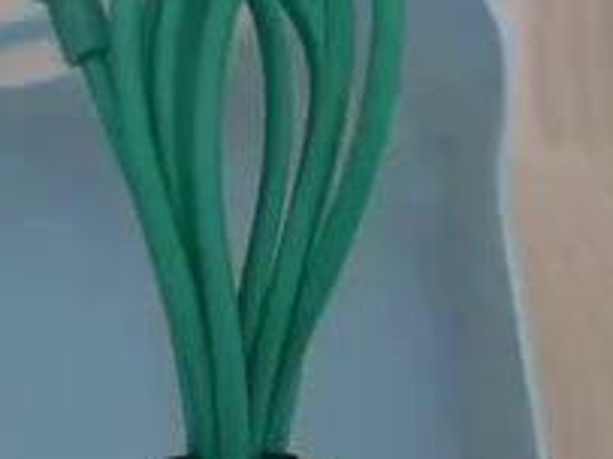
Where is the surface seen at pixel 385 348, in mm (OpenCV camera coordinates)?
(18, 29, 240)

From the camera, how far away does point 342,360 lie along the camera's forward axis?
0.790ft

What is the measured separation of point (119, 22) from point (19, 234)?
0.16 meters

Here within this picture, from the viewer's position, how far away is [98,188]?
0.797ft

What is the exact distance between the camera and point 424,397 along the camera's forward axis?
0.786 feet

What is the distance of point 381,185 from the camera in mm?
242

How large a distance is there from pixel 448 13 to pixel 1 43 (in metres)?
0.08

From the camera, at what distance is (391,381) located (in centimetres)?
24.0

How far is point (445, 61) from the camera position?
199 mm

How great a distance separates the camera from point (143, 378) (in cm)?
24.2

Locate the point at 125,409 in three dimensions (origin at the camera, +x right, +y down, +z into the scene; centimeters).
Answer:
(-4.6, 4.6, 24.2)

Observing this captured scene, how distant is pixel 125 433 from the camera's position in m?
0.24

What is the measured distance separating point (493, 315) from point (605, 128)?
0.208ft

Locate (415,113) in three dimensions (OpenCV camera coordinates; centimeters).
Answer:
(2.3, -2.6, 23.4)

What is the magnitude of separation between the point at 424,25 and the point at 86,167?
0.313 ft

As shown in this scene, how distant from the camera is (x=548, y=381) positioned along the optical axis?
0.790 ft
